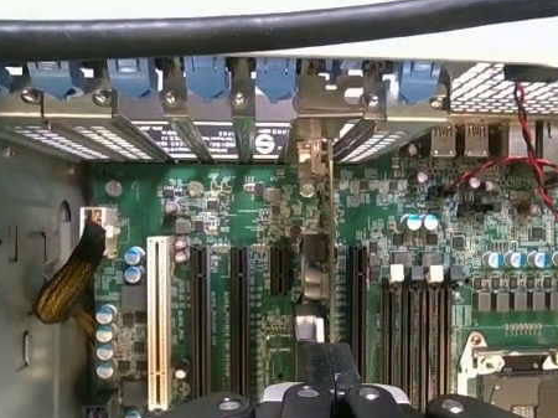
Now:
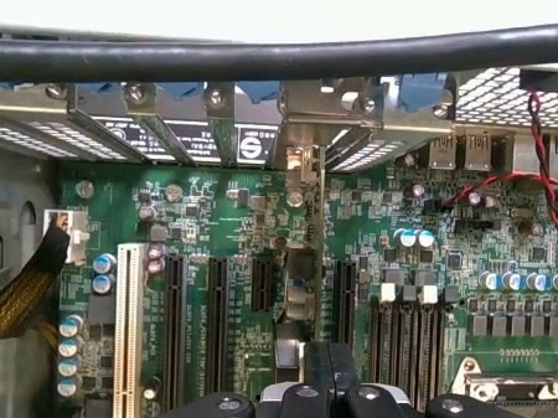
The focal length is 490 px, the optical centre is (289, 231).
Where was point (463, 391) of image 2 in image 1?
[470, 364]
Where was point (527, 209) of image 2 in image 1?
[525, 191]
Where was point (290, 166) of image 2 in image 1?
[301, 159]
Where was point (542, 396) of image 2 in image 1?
[546, 366]
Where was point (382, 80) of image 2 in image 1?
[384, 77]
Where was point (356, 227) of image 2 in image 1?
[365, 214]
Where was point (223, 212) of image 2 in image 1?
[242, 205]
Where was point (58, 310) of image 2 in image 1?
[94, 300]
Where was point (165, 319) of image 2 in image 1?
[192, 305]
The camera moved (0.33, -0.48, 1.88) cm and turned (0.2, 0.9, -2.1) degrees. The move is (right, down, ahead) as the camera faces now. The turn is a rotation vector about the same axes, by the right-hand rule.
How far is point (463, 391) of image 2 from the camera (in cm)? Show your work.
Same point in image 1: (470, 364)
Lens distortion: small
With the camera's turn undone = (470, 364) rotated by (-0.2, -0.9, 2.1) degrees = (456, 371)
Shift in y = 371 − 391 = -20 px
Pixels from centre = 371 − 231 = 140 px
Depth = (focal length × move down − pixels from centre × move ahead) / shift = (490 × (-0.48) − 140 × 1.88) / (-20) = (-235.2 − 263.2) / (-20) = -498.4 / (-20) = 24.9 cm
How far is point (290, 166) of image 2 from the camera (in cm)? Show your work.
Same point in image 1: (301, 159)
Lens distortion: small
With the camera's turn undone = (301, 159) rotated by (-0.2, -0.9, 2.1) degrees = (296, 161)
Shift in x = 296 − 290 = 6 px, too small to triangulate
Depth by eye ≈ 21.5 cm
